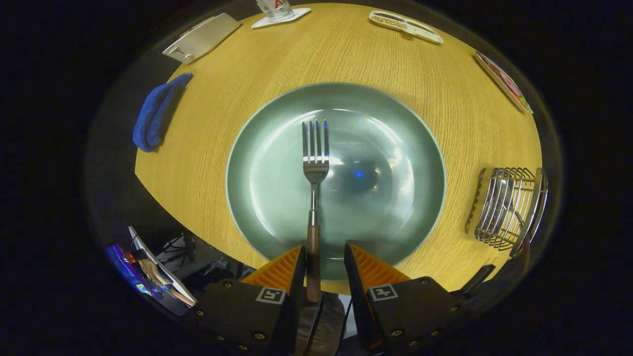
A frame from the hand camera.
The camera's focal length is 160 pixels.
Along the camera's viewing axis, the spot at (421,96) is 0.135 m out.
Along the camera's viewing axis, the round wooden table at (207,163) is 0.181 m out.
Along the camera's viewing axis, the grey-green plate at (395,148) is 0.139 m out.
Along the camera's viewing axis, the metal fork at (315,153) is 0.150 m out.
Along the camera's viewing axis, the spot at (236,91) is 0.167 m out.
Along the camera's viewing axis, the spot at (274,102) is 0.129 m out.
